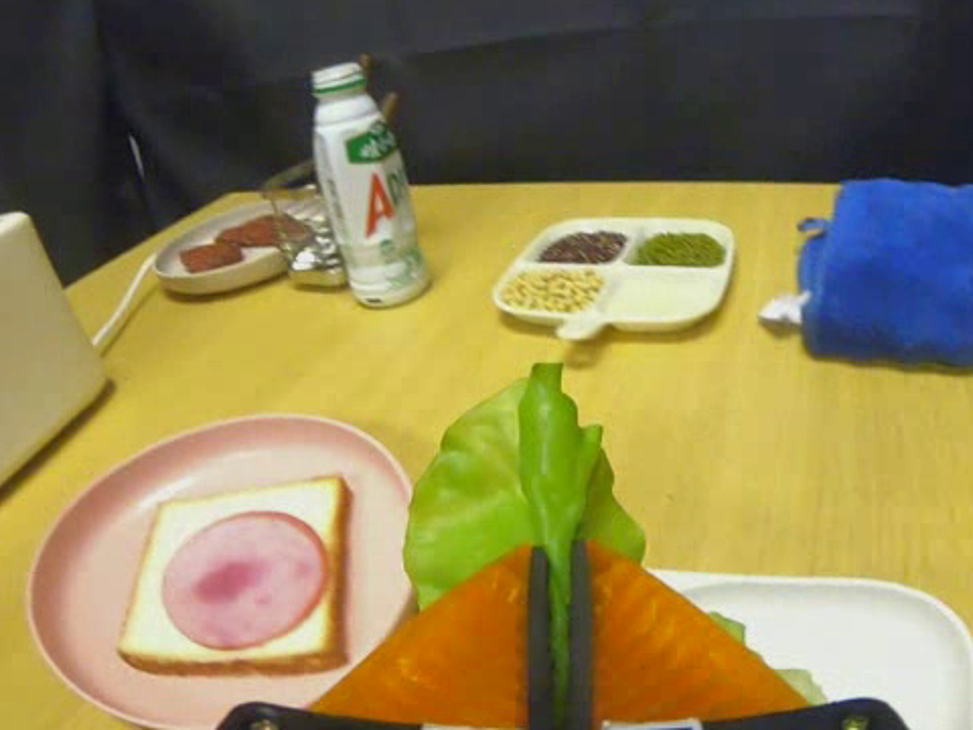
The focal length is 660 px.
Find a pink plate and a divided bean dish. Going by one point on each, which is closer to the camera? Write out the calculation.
Pink plate: at (264, 449), depth ≈ 30.8 cm
Divided bean dish: at (605, 270), depth ≈ 45.3 cm
Compare the depths: 30.8 < 45.3
Answer: pink plate
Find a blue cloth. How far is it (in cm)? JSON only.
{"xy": [947, 280], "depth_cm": 31.5}
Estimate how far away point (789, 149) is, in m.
0.67
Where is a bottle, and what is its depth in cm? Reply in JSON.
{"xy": [353, 138], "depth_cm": 42.8}
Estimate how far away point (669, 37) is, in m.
0.64
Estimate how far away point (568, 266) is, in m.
0.46
